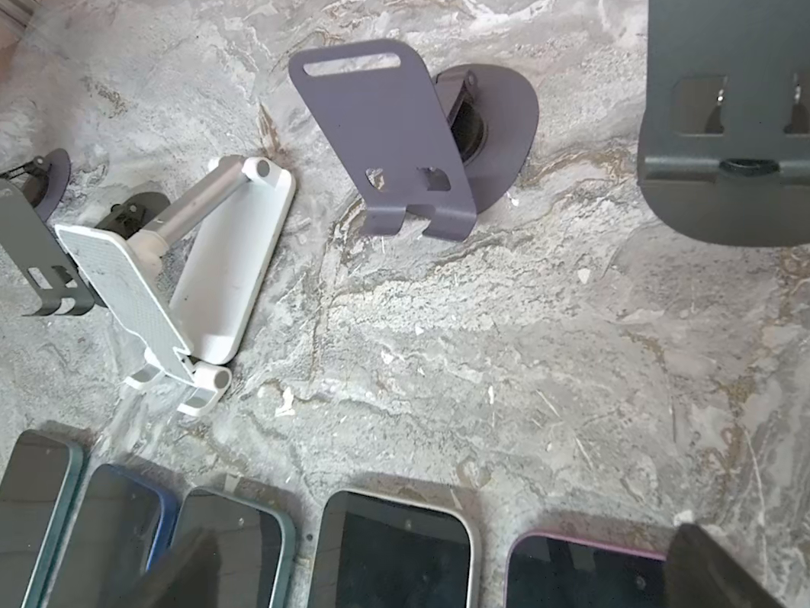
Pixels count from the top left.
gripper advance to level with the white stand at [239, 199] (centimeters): 23
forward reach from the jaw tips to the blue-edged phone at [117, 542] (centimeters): 12
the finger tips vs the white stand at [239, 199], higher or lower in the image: lower
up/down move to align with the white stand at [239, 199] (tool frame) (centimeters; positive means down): 2
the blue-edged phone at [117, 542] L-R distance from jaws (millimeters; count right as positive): -166
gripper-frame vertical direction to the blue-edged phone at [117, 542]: down
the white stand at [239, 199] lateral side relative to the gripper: left
